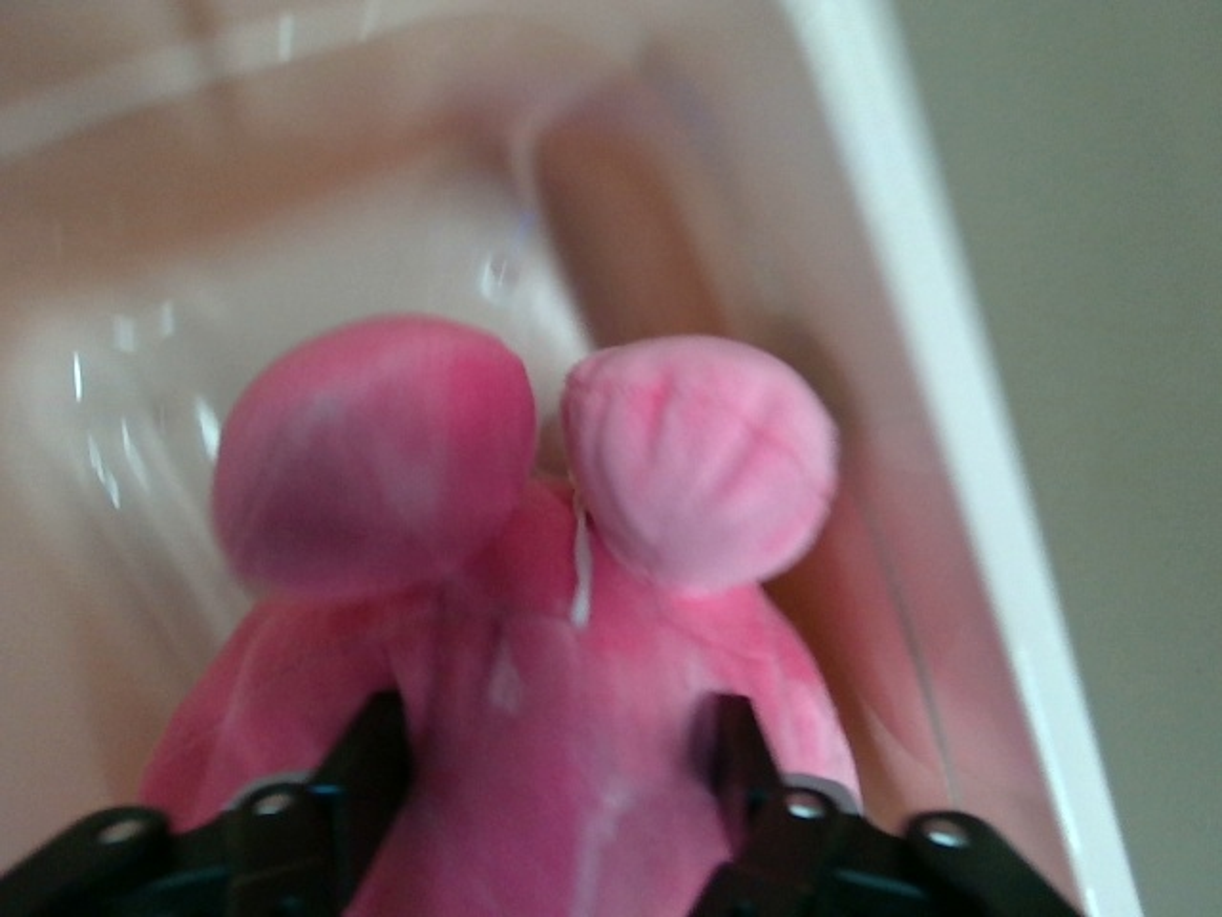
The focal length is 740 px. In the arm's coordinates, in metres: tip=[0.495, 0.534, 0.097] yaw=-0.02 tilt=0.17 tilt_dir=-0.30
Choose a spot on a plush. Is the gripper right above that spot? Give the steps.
Plush: at (554, 625)
Spot straight below the gripper: (567, 730)
Gap right in the picture ≈ -0.003 m
Gap up in the picture ≈ 0.027 m
Picture right, in the arm's axes = (cos(yaw), sin(yaw)) = (cos(-0.02), sin(-0.02)) = (1.000, -0.020)
Picture up, in the arm's axes = (-sin(yaw), cos(yaw)) = (0.020, 1.000)
Move = gap right * picture right + gap up * picture up = -0.003 * (1.000, -0.020) + 0.027 * (0.020, 1.000) = (-0.002, 0.027) m
New position = tip + move = (0.495, 0.534) + (-0.002, 0.027) = (0.493, 0.561) m
Distance to move = sqrt((-0.002)^2 + 0.027^2) = 0.027 m
Lined up (within 0.02 m)? 0.027 >= 0.02, so no
